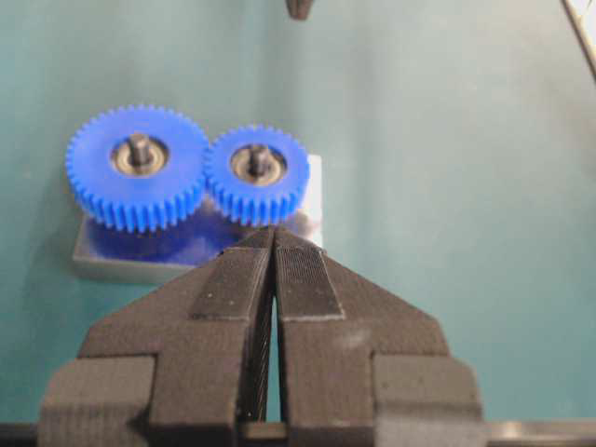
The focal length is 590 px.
checking depth order, the spot at pixel 91,243 or the spot at pixel 457,62 nearer the camera?
=> the spot at pixel 91,243
For the spot at pixel 196,232 and the spot at pixel 361,105, whose distance to the camera is larger?
=> the spot at pixel 361,105
Compared with the spot at pixel 564,121, is the spot at pixel 556,247 closer to the camera? Return a boolean.
=> true
How much distance separates the camera from the spot at pixel 173,104?
=> approximately 468 mm
